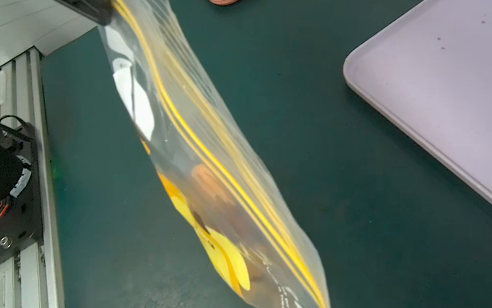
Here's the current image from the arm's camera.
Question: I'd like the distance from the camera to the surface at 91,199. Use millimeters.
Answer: 385 mm.

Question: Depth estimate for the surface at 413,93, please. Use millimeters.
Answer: 337 mm.

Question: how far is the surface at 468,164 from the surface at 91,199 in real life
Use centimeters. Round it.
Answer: 39 cm.

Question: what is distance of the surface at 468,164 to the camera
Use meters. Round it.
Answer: 0.28 m.

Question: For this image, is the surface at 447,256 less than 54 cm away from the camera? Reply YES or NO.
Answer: YES.

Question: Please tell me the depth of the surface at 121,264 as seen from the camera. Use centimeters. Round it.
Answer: 32 cm.

